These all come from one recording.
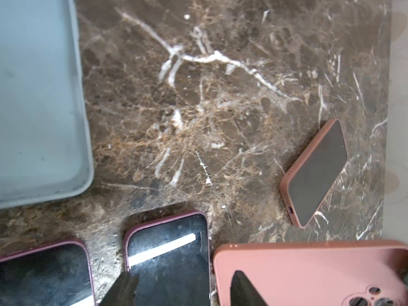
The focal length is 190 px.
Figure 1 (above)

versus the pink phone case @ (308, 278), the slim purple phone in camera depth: closer
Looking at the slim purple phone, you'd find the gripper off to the right in this shot.
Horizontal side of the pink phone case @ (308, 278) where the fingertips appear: left
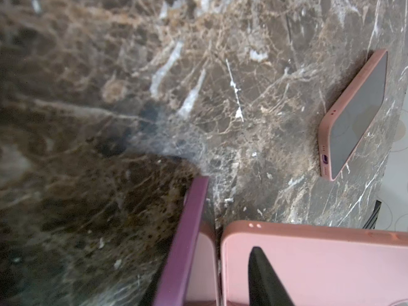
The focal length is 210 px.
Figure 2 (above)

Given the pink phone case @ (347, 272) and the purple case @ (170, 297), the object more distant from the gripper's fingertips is the pink phone case.
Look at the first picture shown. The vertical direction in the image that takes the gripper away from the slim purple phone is up.
